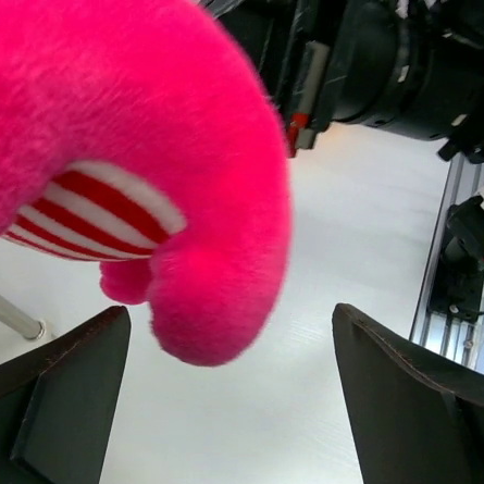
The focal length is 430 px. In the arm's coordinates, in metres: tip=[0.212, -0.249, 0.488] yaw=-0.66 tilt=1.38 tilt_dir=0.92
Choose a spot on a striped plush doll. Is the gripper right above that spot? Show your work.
Striped plush doll: pixel (86, 131)
Spot straight below the gripper: (228, 316)
Offset right in the picture ~ -0.019 m
Offset up in the picture ~ 0.004 m
Picture right, in the arm's axes = (cos(yaw), sin(yaw)) = (cos(-0.66), sin(-0.66)) = (0.790, -0.613)
Picture up, in the arm's axes = (-sin(yaw), cos(yaw)) = (0.613, 0.790)
Move = offset right * picture right + offset up * picture up = -0.019 * (0.790, -0.613) + 0.004 * (0.613, 0.790) = (-0.013, 0.015) m
New position = tip + move = (0.212, -0.249) + (-0.013, 0.015) = (0.199, -0.234) m
Length of the move = sqrt((-0.013)**2 + 0.015**2) = 0.01985 m
Lined up (within 0.02 m)? 0.01985 < 0.02, so yes
